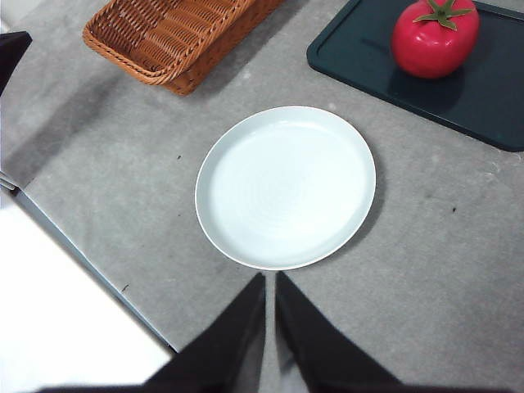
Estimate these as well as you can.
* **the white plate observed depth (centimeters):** 38.2
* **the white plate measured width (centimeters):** 18.4
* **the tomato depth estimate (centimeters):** 34.6
